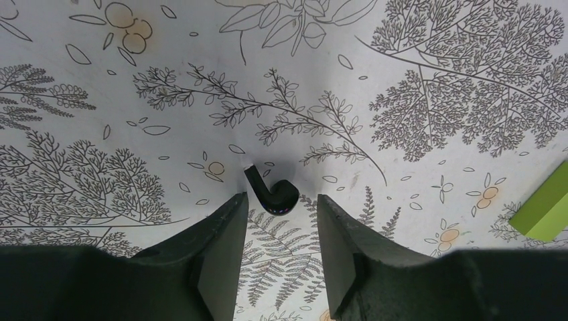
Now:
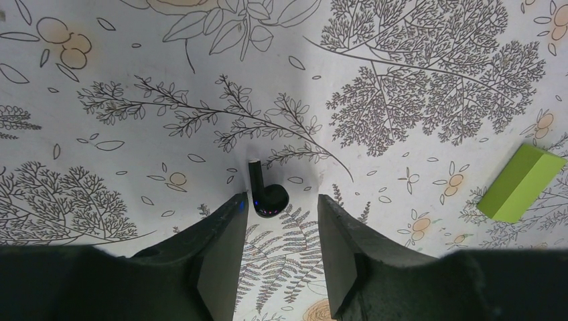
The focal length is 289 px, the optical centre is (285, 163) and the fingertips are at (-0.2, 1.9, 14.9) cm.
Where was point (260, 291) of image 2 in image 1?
[282, 288]
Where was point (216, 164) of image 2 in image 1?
[254, 157]
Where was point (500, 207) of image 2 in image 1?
[535, 225]
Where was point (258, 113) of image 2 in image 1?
[301, 109]
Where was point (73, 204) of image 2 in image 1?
[115, 184]
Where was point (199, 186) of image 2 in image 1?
[235, 177]
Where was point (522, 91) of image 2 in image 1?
out of view
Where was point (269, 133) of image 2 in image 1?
[310, 130]
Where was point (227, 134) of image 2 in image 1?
[269, 127]
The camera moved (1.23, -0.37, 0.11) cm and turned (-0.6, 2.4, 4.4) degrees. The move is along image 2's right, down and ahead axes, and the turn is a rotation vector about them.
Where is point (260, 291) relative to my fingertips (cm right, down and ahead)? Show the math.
Same point in image 1: (282, 288)
Lens distortion: small
With the camera's turn undone = (282, 288) rotated by (0.6, -2.4, -4.4) degrees = (279, 285)
Shift in x = 279 - 260 = 19 px
Pixels from centre = 279 - 285 = -6 px
Depth = (focal length × move right - pixels from centre × move ahead) / shift = (289 × 1.23 - (-6) × 0.11) / 19 = (355.47 - (-0.66)) / 19 = 356.13 / 19 = 18.7 cm
Right of the camera = (x - centre x) × depth / focal length = (260 - 285) × 18.7 / 289 = -1.6 cm
Down from the camera = (y - centre y) × depth / focal length = (291 - 163) × 18.7 / 289 = 8.3 cm
Offset = (right, down, depth) - fingertips = (-1.6, 8.3, 18.7) - (-0.2, 1.9, 14.9) = (-1.4, 6.4, 3.8) cm
Would closing now pinch that exact spot? no
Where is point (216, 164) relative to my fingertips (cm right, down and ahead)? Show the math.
Same point in image 1: (254, 157)
Lens distortion: small
With the camera's turn undone = (254, 157) rotated by (0.6, -2.4, -4.4) degrees = (241, 157)
Shift in x = 241 - 216 = 25 px
Pixels from centre = 241 - 285 = -44 px
Depth = (focal length × move right - pixels from centre × move ahead) / shift = (289 × 1.23 - (-44) × 0.11) / 25 = (355.47 - (-4.84)) / 25 = 360.31 / 25 = 14.4 cm
Right of the camera = (x - centre x) × depth / focal length = (216 - 285) × 14.4 / 289 = -3.4 cm
Down from the camera = (y - centre y) × depth / focal length = (164 - 163) × 14.4 / 289 = 0.0 cm
Offset = (right, down, depth) - fingertips = (-3.4, 0.0, 14.4) - (-0.2, 1.9, 14.9) = (-3.2, -1.9, -0.5) cm
Would closing now pinch that exact spot? maybe
